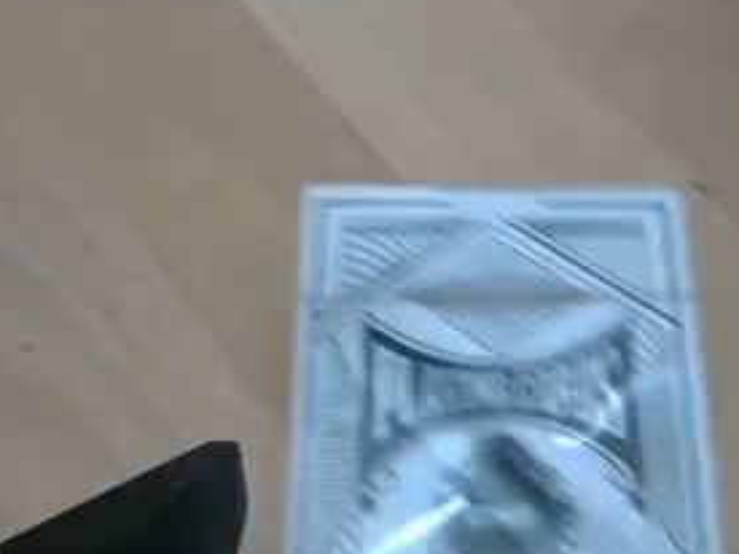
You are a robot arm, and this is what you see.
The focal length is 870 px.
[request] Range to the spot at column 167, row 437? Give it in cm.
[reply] 15.3 centimetres
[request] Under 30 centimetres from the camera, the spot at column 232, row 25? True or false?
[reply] True
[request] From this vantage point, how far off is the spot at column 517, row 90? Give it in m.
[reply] 0.183 metres
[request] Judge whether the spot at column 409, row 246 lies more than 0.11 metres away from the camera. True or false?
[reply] True
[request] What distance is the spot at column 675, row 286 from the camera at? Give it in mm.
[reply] 140 millimetres
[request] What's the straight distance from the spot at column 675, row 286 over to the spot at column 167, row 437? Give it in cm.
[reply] 9.0 centimetres
